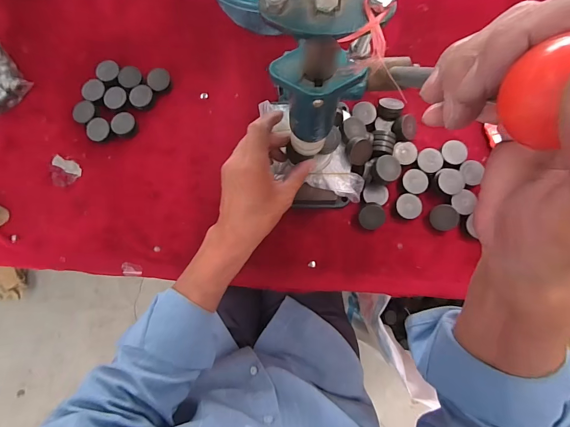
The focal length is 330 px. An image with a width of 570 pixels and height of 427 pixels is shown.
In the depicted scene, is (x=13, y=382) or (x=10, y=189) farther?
(x=13, y=382)

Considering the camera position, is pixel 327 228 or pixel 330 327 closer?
pixel 327 228

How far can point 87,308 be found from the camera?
114.7 cm

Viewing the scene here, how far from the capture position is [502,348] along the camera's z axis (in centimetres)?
22.0

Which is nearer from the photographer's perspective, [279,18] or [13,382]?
[279,18]

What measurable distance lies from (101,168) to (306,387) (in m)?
0.398

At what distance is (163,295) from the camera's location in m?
0.349

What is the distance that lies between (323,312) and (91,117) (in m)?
0.446

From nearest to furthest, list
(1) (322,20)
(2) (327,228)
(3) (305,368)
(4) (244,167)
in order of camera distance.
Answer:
(1) (322,20)
(4) (244,167)
(2) (327,228)
(3) (305,368)

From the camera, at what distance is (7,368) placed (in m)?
1.144

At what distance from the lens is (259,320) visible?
554mm

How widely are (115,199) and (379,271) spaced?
36.4cm

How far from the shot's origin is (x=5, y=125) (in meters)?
0.455

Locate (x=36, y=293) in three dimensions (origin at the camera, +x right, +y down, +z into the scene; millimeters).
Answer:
(-885, 283, 1132)

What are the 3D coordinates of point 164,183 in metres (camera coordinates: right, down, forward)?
(-0.164, -0.040, 0.438)

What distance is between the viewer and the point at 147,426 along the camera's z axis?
313 mm

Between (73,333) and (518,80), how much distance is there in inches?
55.38

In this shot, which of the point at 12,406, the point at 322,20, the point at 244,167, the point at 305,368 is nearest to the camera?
the point at 322,20

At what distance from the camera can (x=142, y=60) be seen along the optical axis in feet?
1.538

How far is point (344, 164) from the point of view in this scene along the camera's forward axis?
41.0 centimetres

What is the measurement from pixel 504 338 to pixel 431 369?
0.109 meters

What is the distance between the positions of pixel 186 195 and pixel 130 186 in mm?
79

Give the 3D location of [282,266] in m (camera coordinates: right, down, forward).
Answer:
(-0.004, 0.068, 0.419)
